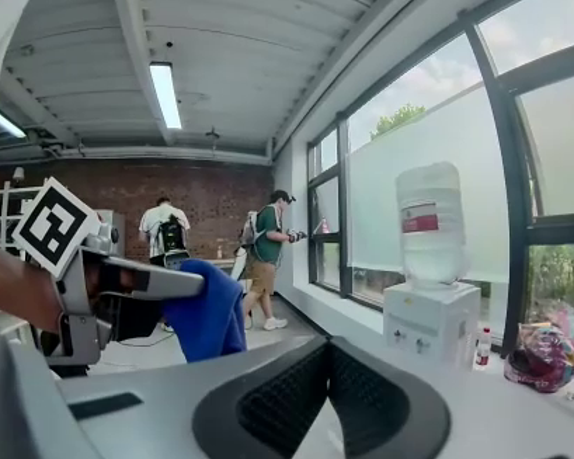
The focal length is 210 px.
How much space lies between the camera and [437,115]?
117.6 centimetres

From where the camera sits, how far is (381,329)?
52.87 inches

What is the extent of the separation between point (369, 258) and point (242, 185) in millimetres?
2859

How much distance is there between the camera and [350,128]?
232.9 cm

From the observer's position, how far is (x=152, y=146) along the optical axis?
3363 mm

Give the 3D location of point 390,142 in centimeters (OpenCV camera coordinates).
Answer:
(89.5, -79.2, 165.8)

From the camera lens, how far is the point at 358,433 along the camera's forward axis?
0.227ft

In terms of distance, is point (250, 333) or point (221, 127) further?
point (221, 127)

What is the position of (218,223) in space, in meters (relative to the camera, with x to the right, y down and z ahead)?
(-1.240, -0.103, 3.850)

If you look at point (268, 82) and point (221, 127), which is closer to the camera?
point (268, 82)

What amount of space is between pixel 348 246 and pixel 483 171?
1.541m

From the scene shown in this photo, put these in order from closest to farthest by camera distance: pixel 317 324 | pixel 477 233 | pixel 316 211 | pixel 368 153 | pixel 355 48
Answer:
pixel 477 233 < pixel 355 48 < pixel 368 153 < pixel 317 324 < pixel 316 211

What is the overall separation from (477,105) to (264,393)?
1629 mm

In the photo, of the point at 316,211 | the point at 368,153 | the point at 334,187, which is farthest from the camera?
the point at 316,211

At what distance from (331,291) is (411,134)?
6.415ft

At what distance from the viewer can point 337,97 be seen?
2.094 m

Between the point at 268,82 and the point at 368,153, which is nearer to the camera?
the point at 368,153

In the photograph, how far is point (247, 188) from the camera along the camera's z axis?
13.209 feet

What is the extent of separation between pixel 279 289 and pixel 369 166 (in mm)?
2599

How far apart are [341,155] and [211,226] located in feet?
8.534

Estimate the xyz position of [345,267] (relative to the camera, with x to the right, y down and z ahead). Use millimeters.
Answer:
(641, 421, 2245)

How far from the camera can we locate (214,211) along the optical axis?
3.852m

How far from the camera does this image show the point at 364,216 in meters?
2.041
